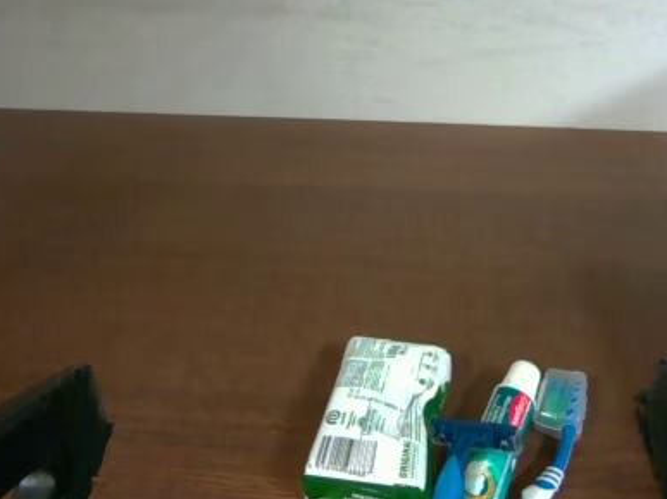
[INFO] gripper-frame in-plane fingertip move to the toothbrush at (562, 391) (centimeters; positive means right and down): (10, 15)
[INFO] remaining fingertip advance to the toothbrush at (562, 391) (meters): 0.14
